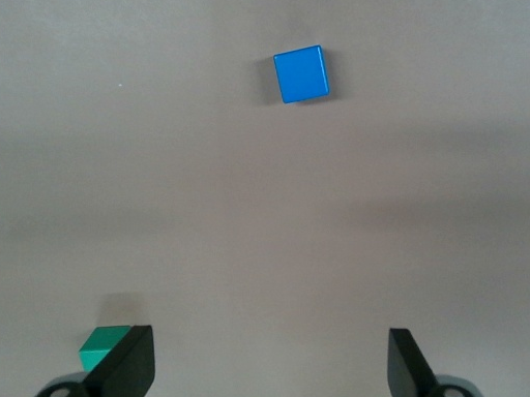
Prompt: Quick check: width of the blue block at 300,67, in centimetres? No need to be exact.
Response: The blue block at 300,67: about 5 centimetres.

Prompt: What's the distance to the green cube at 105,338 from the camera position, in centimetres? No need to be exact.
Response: Close to 54 centimetres.

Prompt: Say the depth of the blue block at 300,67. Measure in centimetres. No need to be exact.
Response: It's roughly 41 centimetres from the lens.

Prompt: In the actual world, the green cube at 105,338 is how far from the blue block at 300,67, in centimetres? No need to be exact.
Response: About 44 centimetres, straight-line.

